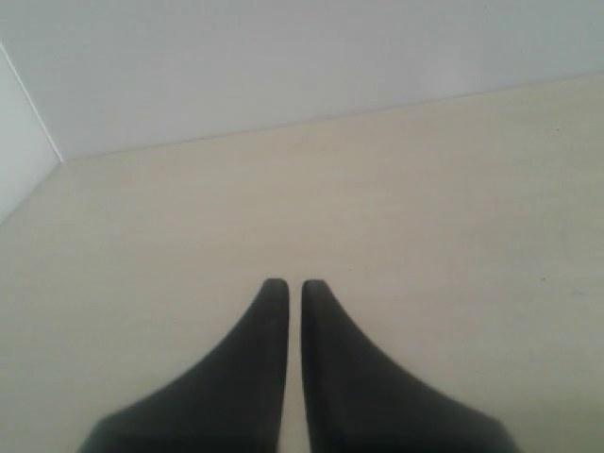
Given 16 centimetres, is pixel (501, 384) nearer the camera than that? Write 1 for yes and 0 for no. 0
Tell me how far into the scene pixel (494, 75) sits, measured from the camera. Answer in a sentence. The scene depth at pixel (494, 75) is 60.5 centimetres.
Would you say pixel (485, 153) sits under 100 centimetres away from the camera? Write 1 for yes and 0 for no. 1
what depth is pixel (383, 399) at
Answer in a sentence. In camera coordinates, pixel (383, 399) has a depth of 6.5 centimetres.
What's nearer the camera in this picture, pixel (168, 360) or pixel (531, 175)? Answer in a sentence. Pixel (168, 360) and pixel (531, 175) differ in depth, and the closer of them is pixel (168, 360).
